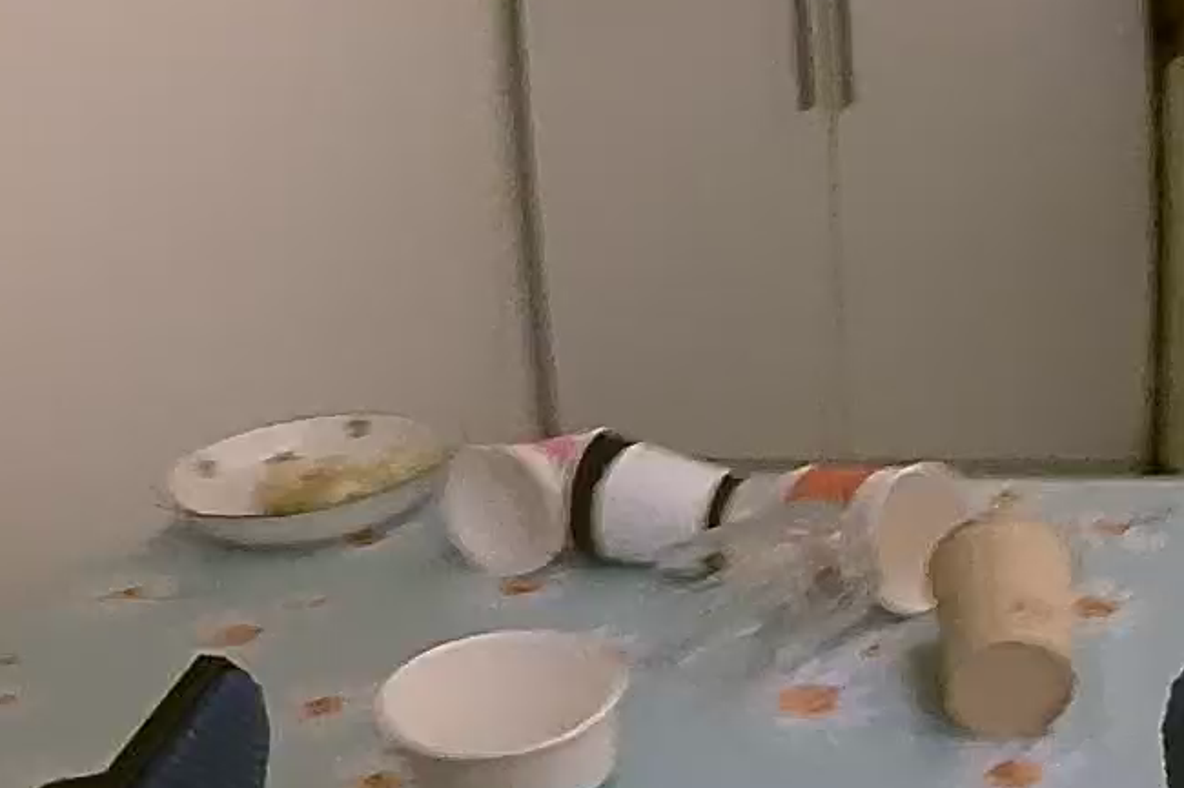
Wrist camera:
<question>What's the camera depth reading for the white cup @ (503, 750)?</question>
<answer>About 0.325 m</answer>
<question>Can the hand, opened 0.03 m, get around the tan cup @ (999, 570)? Answer yes or no.</question>
<answer>No</answer>
